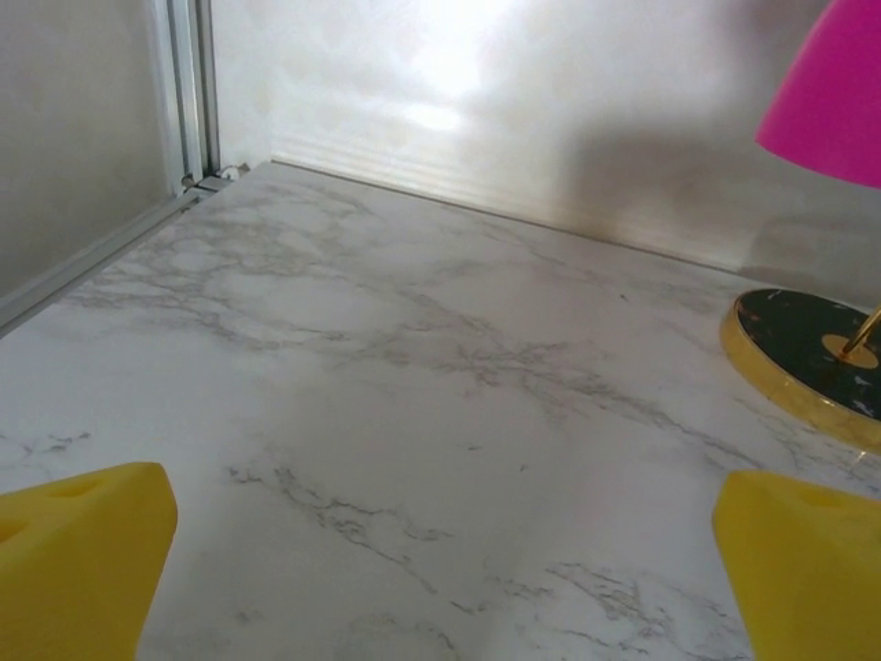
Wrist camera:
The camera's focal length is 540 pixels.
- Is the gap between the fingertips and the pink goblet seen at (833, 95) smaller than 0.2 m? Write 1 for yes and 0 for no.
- 0
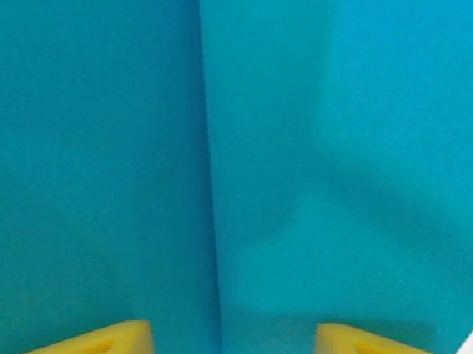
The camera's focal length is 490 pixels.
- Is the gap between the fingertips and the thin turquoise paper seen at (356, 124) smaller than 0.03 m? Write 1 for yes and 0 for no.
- 0
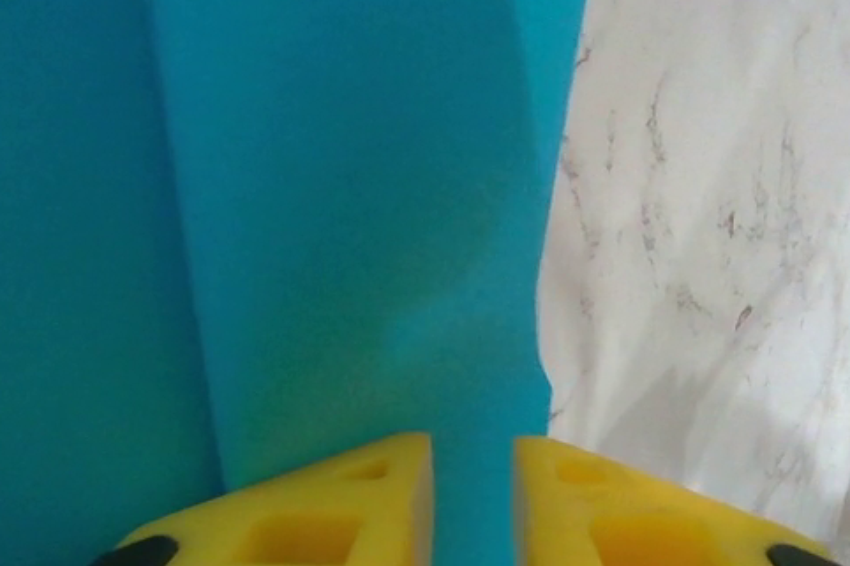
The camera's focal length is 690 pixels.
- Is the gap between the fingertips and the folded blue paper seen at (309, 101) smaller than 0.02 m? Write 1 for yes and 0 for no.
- 0
